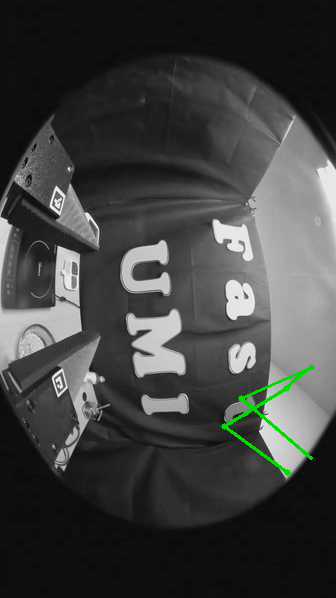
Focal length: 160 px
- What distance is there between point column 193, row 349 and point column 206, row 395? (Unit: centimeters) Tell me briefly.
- Close to 31.3 centimetres.
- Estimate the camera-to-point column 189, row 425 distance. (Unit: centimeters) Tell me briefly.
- I'd say 74.3 centimetres.
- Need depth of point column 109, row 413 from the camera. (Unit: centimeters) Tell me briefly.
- I'd estimate 75.0 centimetres.
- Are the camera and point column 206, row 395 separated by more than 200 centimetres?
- No.
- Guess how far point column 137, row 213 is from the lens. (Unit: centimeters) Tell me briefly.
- It's about 79.8 centimetres away.
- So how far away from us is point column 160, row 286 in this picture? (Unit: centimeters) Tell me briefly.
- Close to 77.0 centimetres.
